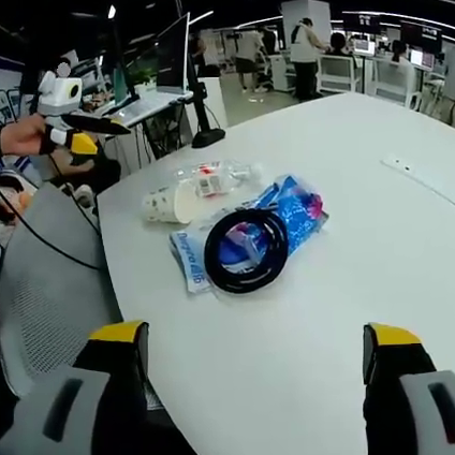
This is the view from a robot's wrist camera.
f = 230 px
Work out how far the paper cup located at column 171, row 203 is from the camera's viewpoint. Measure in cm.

Its depth is about 33.9 centimeters.

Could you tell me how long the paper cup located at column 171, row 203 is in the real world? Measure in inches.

Looks like 4.0 inches.

